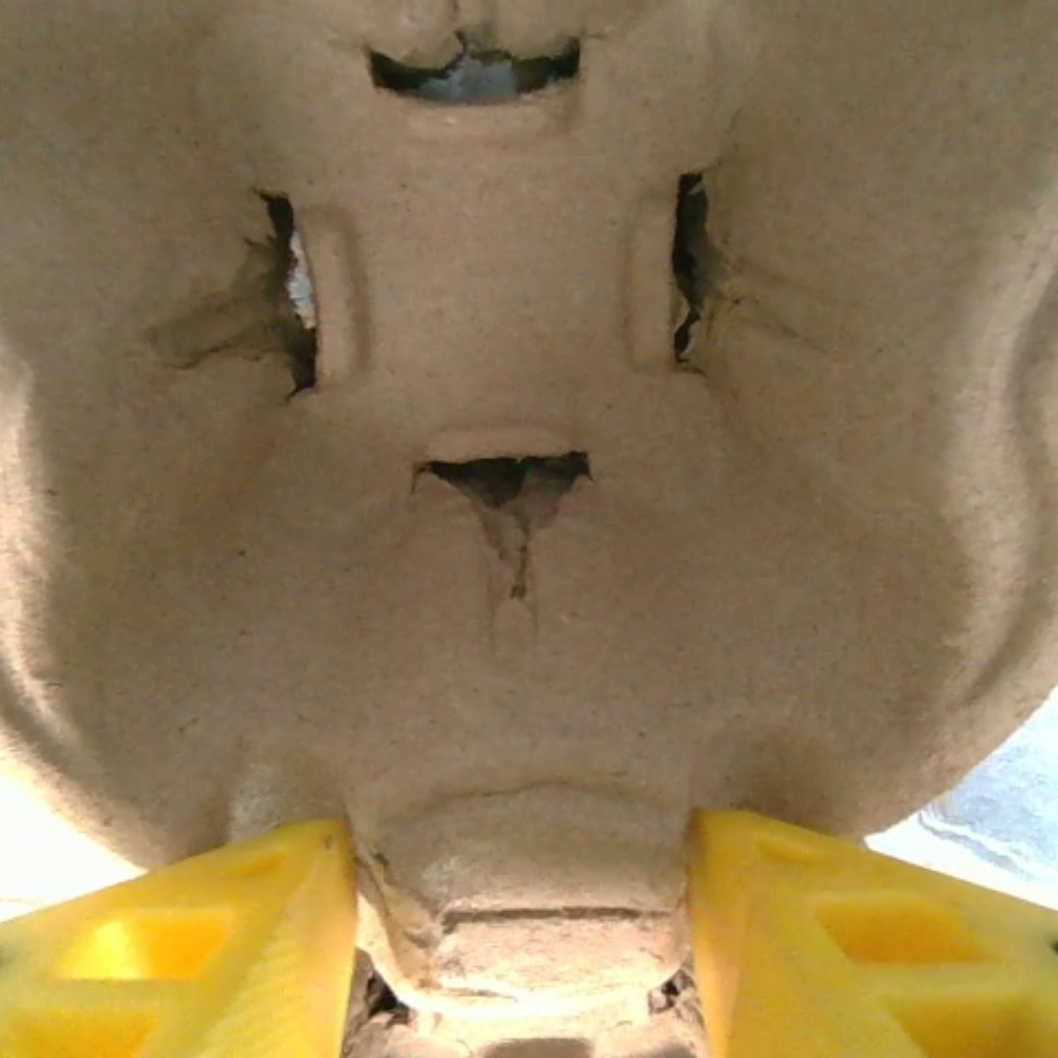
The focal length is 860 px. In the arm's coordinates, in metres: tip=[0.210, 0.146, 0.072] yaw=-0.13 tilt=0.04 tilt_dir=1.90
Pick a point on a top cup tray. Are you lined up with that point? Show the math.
Top cup tray: at (512, 441)
Where the gripper would land: (521, 855)
Gap right in the picture ≈ -0.001 m
Gap up in the picture ≈ 0.036 m
Picture right, in the arm's axes = (cos(yaw), sin(yaw)) = (cos(-0.13), sin(-0.13)) = (0.992, -0.130)
Picture up, in the arm's axes = (-sin(yaw), cos(yaw)) = (0.130, 0.992)
Move = gap right × picture right + gap up × picture up = -0.001 × (0.992, -0.130) + 0.036 × (0.130, 0.992) = (0.004, 0.036) m
Goal = tip + move = (0.210, 0.146) + (0.004, 0.036) = (0.214, 0.182) m
Distance to move = √(0.004² + 0.036²) = 0.036 m
Lined up (within 0.02 m)? 0.036 ≥ 0.02, so no
